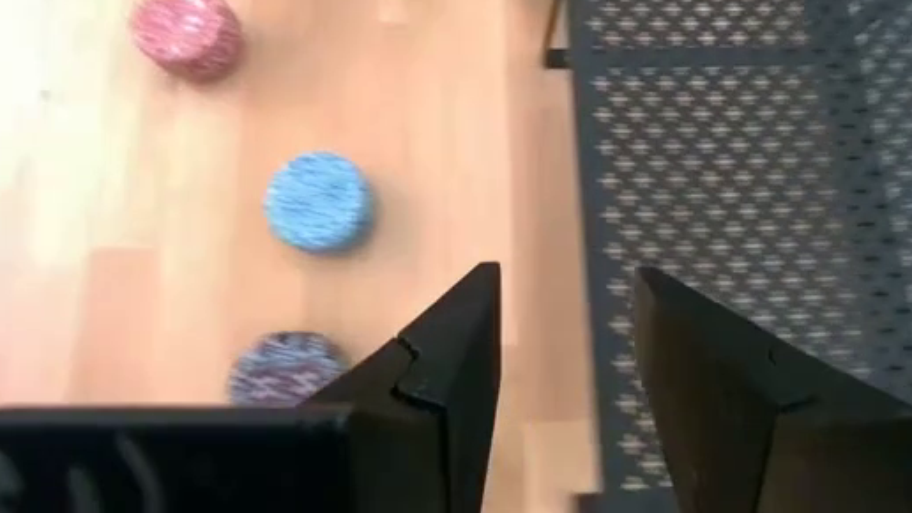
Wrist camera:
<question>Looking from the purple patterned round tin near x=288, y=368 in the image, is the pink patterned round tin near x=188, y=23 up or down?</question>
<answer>Up</answer>
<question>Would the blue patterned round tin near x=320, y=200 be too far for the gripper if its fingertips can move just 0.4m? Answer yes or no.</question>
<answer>No</answer>
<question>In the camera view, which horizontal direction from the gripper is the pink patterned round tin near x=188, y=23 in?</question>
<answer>Left</answer>
